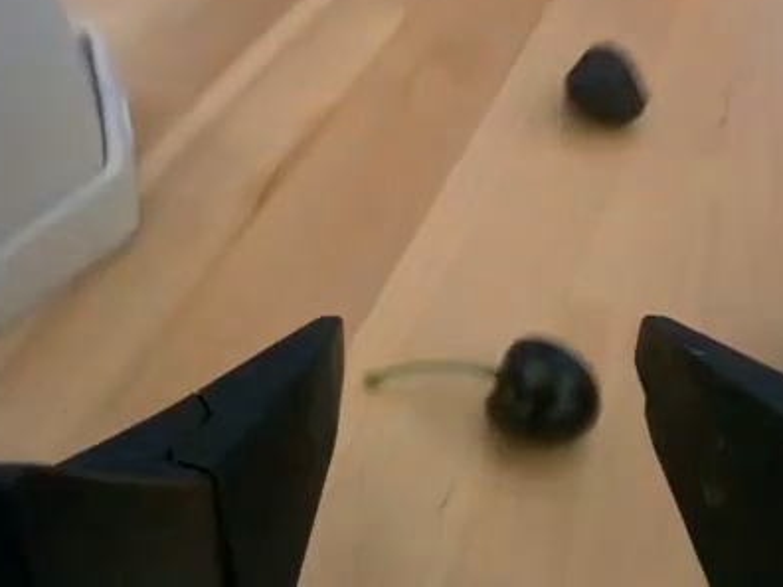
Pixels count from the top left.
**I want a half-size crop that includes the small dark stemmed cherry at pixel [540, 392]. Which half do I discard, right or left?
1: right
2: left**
2

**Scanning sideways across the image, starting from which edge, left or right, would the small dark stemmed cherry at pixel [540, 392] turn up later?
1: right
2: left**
2

